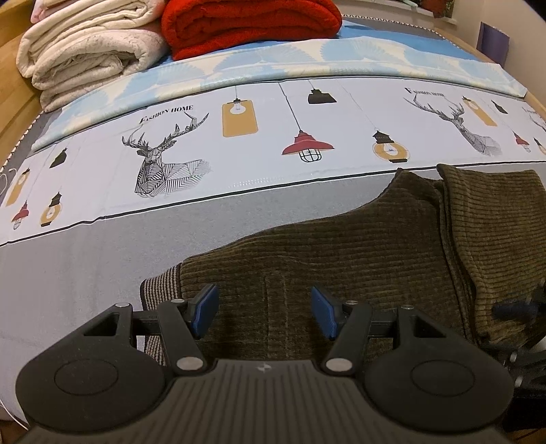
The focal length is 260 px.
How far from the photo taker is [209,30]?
60.7cm

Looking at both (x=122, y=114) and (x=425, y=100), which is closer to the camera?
(x=425, y=100)

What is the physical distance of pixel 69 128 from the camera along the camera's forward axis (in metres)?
0.523

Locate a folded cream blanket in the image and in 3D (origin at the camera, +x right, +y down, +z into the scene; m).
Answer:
(88,51), at (-0.574, -0.574, 0.514)

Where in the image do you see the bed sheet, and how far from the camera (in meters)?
(239,143), 0.402 meters

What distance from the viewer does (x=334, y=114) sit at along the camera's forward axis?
43.4 cm

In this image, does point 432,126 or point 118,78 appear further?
point 118,78

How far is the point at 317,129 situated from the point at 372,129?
0.102 metres

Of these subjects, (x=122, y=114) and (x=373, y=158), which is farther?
(x=122, y=114)

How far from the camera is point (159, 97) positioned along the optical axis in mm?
522

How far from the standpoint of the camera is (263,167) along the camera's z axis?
1.202 ft

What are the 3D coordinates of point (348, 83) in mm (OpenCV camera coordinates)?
(193, -342, 507)

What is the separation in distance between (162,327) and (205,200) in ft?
0.908

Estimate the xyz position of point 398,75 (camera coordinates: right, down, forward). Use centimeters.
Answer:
(36.1, -42.0, 53.4)

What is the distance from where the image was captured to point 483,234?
22.9 cm

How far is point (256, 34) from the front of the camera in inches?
25.47

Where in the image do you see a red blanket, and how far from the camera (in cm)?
(249, 24), 60.9 cm

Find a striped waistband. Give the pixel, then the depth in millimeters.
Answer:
[160, 283], 221 millimeters

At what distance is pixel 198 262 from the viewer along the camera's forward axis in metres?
0.233

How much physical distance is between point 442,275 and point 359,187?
164 mm

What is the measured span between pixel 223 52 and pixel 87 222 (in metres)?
0.648
